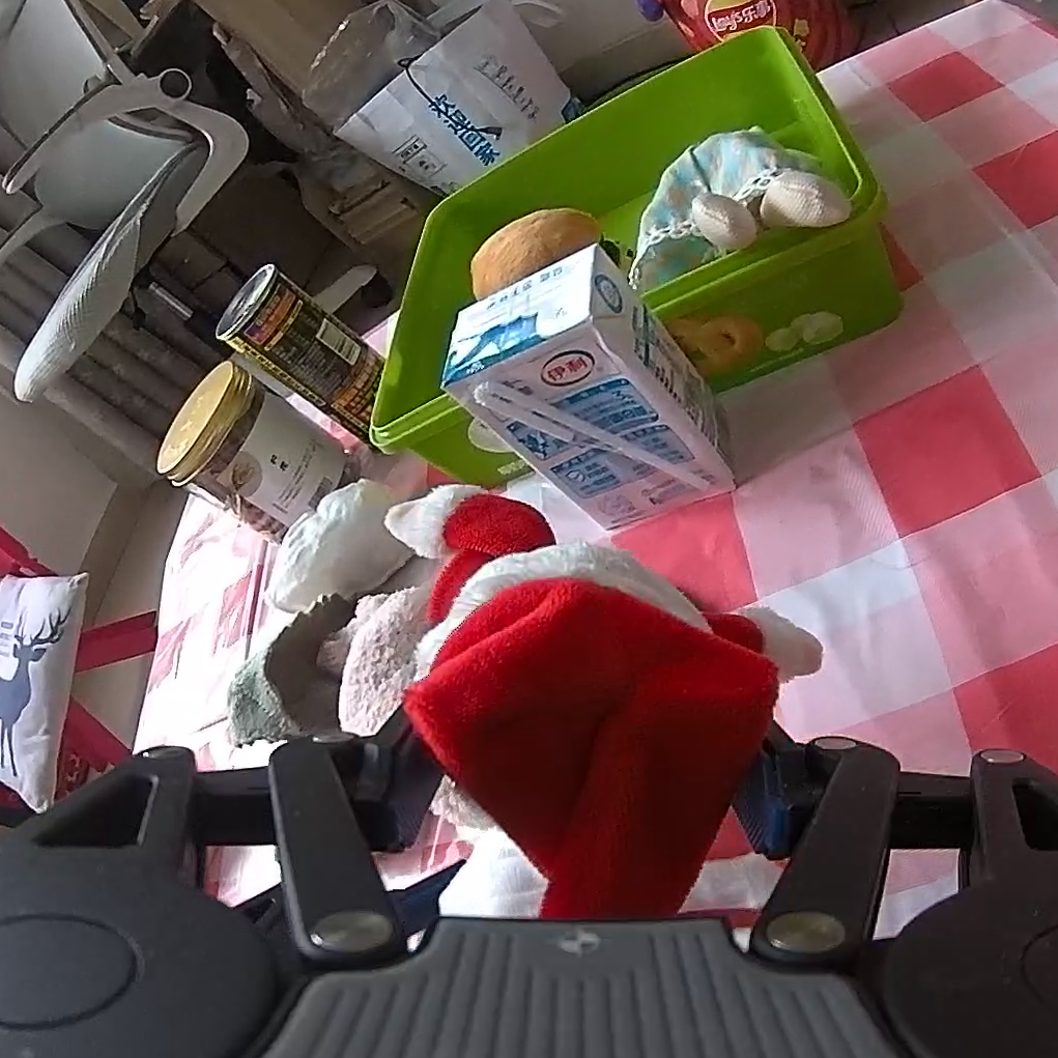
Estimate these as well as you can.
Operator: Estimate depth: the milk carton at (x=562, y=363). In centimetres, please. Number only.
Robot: 24.7
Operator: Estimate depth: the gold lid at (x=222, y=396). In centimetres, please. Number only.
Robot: 41.0
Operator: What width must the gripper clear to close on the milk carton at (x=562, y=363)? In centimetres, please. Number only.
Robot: 6.9
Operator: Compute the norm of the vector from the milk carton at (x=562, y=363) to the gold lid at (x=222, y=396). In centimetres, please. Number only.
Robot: 25.8
